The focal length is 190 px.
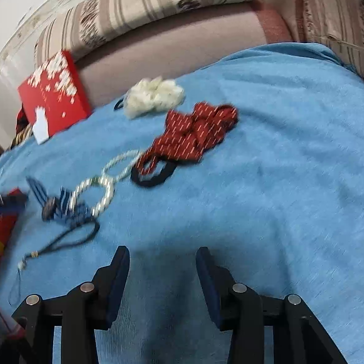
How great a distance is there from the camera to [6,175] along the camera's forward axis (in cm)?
45.8

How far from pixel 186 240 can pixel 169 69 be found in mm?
481

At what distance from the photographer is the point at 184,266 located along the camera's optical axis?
0.122 m

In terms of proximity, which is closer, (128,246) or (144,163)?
(128,246)

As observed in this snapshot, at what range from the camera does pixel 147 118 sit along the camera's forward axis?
29.1 cm

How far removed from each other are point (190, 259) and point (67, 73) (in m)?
0.535

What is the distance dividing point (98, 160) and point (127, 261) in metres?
0.193

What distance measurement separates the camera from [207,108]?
203 mm

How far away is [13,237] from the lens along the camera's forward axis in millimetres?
218

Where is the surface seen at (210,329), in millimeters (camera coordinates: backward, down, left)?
(-87, 86, -19)

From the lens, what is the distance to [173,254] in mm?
131

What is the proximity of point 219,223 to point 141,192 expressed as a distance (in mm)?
88

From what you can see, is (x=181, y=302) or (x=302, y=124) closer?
(x=181, y=302)

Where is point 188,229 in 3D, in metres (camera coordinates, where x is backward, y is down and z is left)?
(-0.142, 0.036, -0.006)

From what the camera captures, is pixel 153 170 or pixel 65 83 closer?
pixel 153 170

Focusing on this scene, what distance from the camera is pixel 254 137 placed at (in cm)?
18.2

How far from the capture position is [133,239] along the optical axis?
0.500ft
